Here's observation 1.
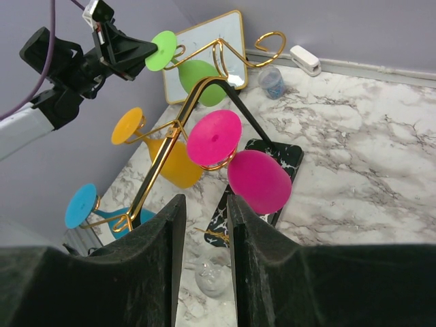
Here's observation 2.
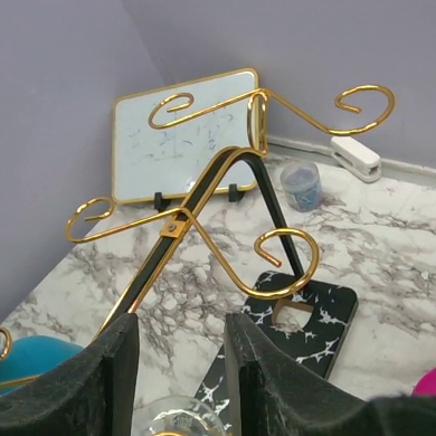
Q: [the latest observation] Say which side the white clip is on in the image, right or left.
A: Right
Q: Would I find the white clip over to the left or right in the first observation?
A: Right
